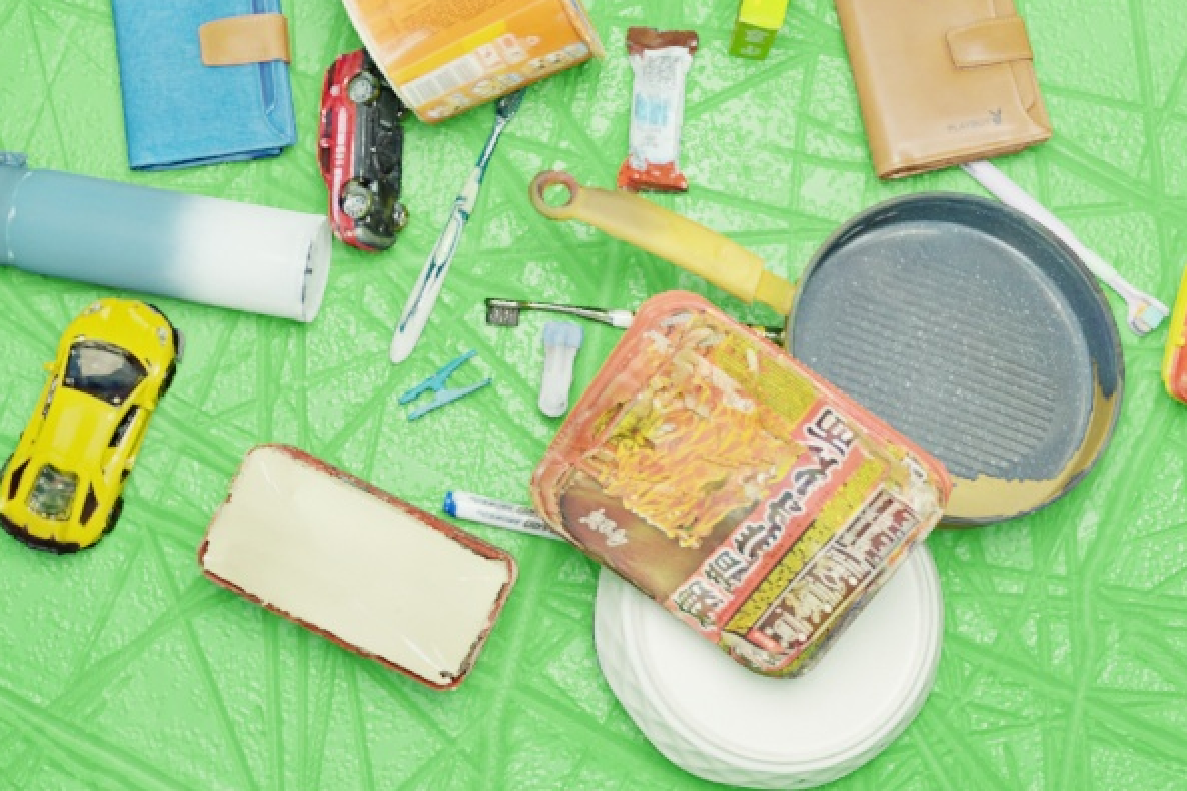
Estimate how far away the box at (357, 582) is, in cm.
104.8
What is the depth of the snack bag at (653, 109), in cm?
109.7
